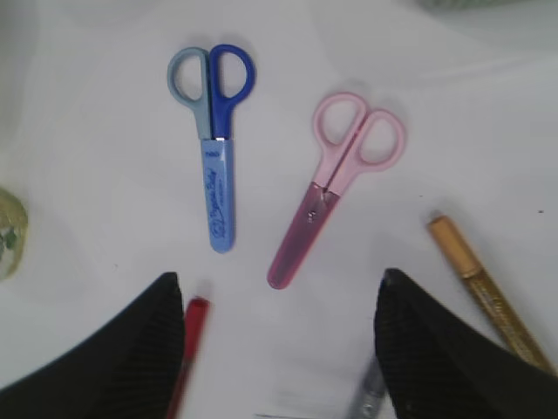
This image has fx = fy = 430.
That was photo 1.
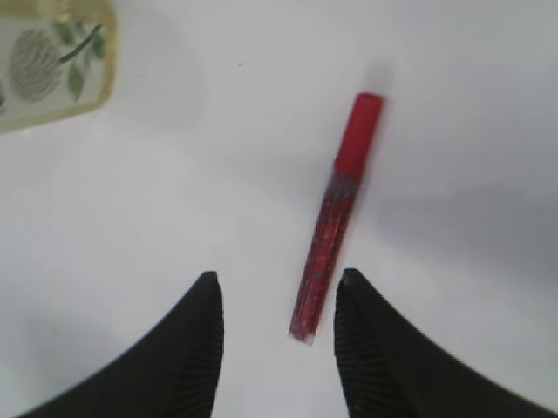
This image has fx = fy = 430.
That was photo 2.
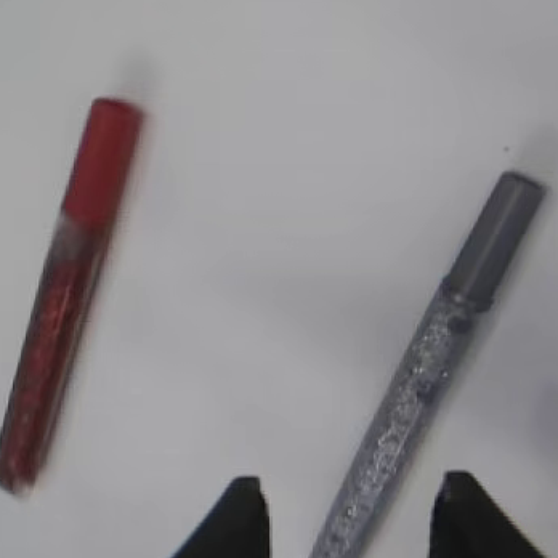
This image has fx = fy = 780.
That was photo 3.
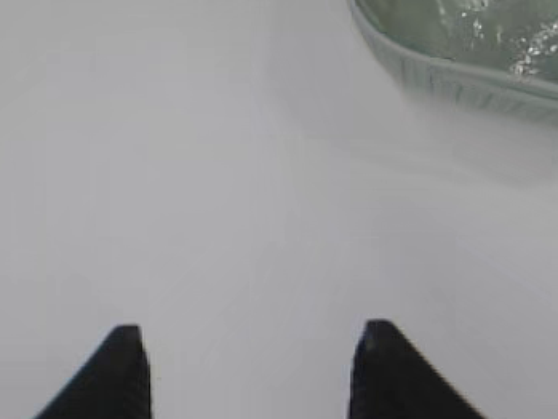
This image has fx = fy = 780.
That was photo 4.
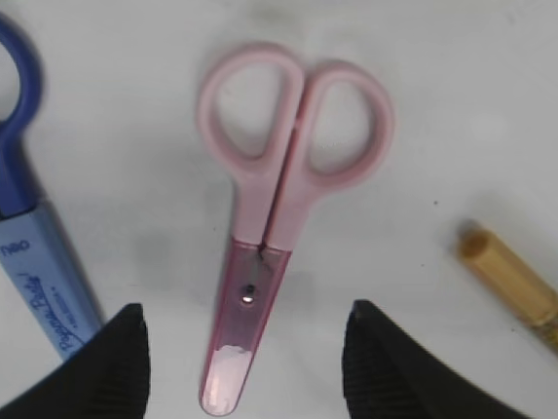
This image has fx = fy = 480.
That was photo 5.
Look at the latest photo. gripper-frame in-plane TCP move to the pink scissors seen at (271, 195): right: 8 mm, up: 23 mm
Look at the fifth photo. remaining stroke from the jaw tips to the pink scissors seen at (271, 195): 24 mm
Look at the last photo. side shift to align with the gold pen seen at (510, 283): right: 77 mm
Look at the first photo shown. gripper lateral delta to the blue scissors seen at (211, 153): left: 36 mm
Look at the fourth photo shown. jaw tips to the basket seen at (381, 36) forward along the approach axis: 156 mm
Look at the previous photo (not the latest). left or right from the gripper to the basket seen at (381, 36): right
